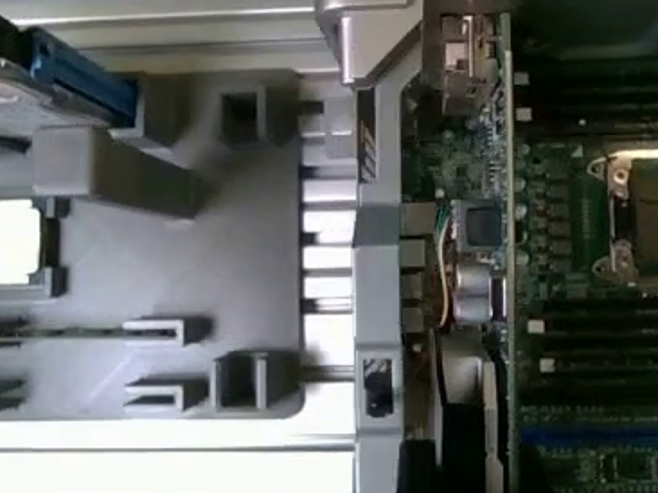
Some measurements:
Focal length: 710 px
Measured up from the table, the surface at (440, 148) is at 2.2 centimeters.
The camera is 42.4 centimeters above the table.
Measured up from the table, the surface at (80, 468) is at 0.0 centimeters.
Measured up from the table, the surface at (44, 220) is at 2.1 centimeters.
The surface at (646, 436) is 3.0 centimeters above the table.
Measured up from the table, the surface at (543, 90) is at 2.8 centimeters.
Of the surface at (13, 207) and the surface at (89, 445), the surface at (13, 207) is higher.
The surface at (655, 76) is 2.3 centimeters above the table.
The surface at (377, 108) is 15.6 centimeters above the table.
